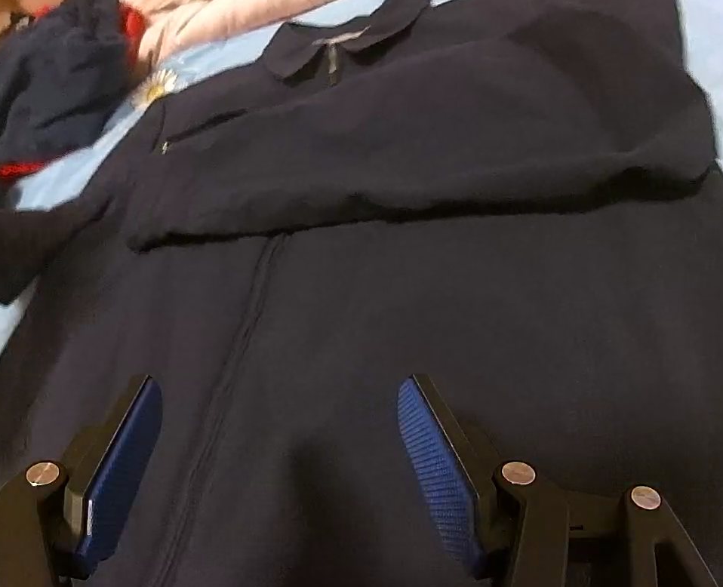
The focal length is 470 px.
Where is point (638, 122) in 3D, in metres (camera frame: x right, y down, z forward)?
(0.149, -0.083, 0.198)

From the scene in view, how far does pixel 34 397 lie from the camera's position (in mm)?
254

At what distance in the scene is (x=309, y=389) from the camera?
0.19 meters

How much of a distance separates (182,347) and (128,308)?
0.227ft

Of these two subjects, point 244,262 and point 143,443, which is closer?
point 143,443

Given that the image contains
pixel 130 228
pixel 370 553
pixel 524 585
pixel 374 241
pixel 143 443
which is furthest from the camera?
pixel 130 228

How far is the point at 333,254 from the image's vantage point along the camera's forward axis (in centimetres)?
23.5

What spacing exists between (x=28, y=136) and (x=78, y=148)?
0.276ft

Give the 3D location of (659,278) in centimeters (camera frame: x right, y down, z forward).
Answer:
(11.9, -0.3, 15.6)

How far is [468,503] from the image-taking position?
0.251 feet

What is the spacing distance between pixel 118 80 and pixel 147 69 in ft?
0.38

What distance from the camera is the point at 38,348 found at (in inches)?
11.10

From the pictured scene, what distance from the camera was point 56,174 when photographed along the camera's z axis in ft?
1.53

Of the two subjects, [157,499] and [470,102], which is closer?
[157,499]

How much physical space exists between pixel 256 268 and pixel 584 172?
178 mm

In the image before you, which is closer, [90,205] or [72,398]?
[72,398]

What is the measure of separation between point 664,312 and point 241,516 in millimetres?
179

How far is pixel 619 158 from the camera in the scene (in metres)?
0.18

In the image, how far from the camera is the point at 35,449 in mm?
222

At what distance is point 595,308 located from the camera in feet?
0.53

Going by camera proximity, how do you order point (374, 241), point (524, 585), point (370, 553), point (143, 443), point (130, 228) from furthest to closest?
point (130, 228) > point (374, 241) > point (370, 553) > point (143, 443) > point (524, 585)

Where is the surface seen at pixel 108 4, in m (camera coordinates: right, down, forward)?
(-0.320, -0.381, 0.453)

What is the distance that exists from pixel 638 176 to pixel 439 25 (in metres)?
0.23
